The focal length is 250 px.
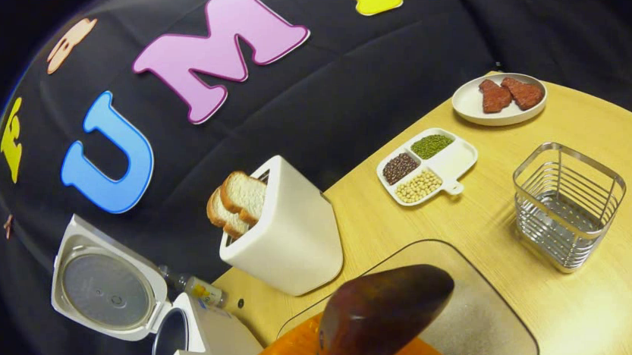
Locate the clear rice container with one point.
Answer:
(488, 330)

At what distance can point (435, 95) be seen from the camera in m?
0.62

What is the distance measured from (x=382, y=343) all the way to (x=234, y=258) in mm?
281

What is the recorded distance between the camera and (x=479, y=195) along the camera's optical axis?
0.27 metres

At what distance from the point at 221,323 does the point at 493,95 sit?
2.152ft

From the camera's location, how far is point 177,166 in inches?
21.30

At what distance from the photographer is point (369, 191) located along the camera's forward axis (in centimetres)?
44.7

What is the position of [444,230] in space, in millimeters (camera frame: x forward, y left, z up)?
(276, -166, -75)

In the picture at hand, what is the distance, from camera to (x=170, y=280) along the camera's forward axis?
42.9 centimetres

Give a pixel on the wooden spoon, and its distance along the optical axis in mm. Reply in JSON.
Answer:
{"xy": [382, 322], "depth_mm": 52}

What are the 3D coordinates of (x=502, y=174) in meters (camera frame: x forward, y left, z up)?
(0.265, -0.255, 0.014)

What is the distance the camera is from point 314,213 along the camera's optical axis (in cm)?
37.3

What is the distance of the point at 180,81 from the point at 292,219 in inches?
18.35

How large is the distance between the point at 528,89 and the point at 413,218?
37.1 cm

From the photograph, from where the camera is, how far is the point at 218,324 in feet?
0.90

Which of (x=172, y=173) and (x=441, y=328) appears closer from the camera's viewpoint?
(x=441, y=328)

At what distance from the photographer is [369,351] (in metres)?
0.06

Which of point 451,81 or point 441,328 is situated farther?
point 451,81

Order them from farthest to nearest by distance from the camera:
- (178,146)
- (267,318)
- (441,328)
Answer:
(178,146)
(267,318)
(441,328)
